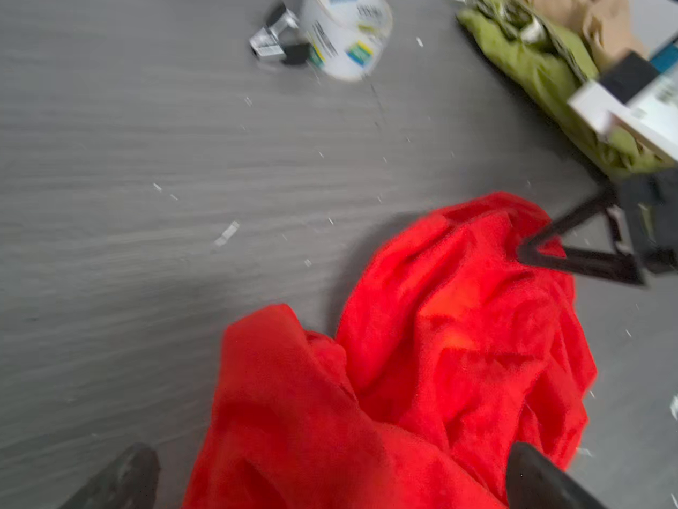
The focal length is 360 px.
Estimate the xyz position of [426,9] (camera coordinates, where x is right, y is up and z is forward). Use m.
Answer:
(0.122, 0.322, 0.522)

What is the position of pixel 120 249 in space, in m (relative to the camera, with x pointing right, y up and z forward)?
(-0.139, 0.003, 0.222)

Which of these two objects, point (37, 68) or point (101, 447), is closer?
point (101, 447)

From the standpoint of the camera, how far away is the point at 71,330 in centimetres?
19.3

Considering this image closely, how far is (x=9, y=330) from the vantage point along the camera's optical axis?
0.18 meters

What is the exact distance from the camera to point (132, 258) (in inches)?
8.76

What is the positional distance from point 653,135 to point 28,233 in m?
0.43

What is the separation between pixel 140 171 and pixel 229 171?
63mm

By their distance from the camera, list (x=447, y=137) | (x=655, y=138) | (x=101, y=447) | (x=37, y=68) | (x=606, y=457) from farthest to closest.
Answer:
(x=447, y=137), (x=606, y=457), (x=655, y=138), (x=37, y=68), (x=101, y=447)

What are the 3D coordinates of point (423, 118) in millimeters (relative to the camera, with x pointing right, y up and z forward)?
(93, 140, 408)

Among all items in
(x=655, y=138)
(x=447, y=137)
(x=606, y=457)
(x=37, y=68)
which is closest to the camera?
(x=37, y=68)

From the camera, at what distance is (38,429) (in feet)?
0.56

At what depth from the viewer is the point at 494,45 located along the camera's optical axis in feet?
1.59

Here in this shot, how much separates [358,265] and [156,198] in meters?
0.16

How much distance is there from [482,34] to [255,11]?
30.1 cm

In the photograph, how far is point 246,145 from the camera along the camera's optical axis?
0.971ft

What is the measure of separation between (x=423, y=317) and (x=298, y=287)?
9.0 cm

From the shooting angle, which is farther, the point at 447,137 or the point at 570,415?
the point at 447,137

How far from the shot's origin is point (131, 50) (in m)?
0.29

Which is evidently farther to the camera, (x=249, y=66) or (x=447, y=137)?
(x=447, y=137)

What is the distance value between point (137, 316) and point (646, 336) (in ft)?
1.59

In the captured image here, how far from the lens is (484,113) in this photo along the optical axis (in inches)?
18.16

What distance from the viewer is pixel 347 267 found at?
0.932 ft
